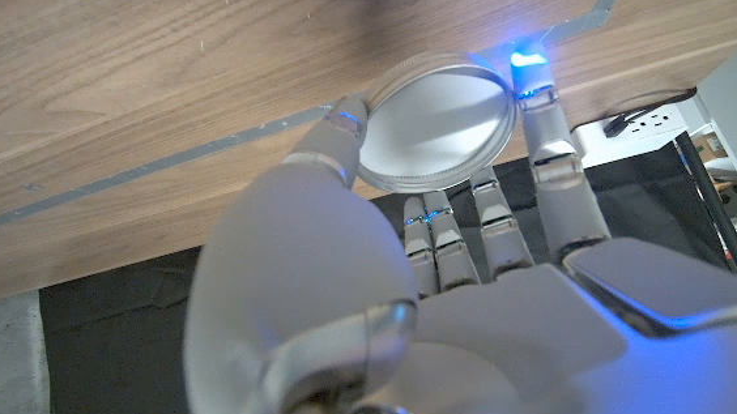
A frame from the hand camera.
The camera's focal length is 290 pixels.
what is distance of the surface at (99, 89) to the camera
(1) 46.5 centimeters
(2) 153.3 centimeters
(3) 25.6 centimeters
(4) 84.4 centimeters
3
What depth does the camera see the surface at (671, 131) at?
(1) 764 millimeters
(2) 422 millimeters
2
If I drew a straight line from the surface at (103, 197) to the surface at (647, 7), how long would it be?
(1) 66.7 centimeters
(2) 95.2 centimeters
1
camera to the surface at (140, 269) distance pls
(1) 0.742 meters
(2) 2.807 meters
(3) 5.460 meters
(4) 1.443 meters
1
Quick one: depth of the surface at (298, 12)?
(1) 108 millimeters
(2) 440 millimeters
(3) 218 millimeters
3
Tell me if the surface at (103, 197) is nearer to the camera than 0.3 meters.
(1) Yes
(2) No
2
